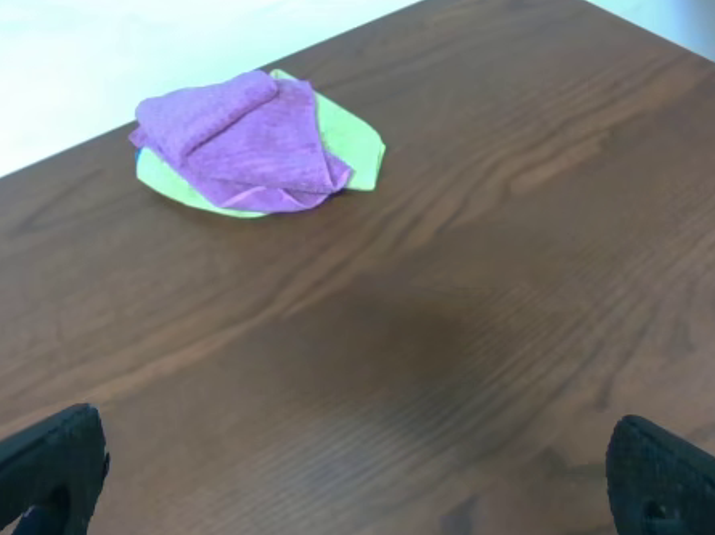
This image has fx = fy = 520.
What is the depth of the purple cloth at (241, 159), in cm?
49.2
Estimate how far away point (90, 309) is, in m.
0.44
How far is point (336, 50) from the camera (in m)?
0.64
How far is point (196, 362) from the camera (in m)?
0.40
